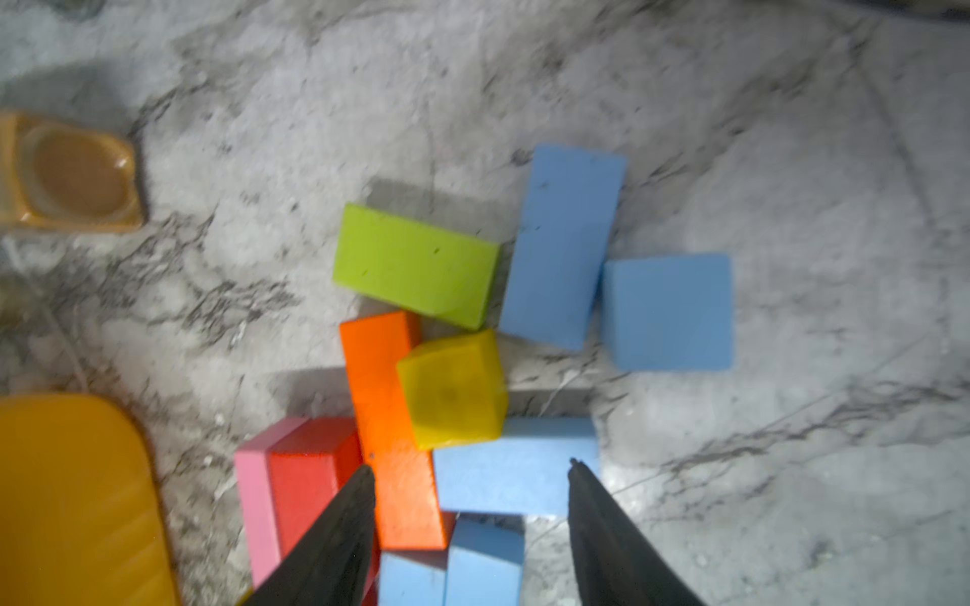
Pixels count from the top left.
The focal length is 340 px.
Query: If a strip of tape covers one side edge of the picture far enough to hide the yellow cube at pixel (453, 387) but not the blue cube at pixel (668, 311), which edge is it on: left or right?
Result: left
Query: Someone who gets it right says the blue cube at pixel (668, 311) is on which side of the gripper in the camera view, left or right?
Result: right
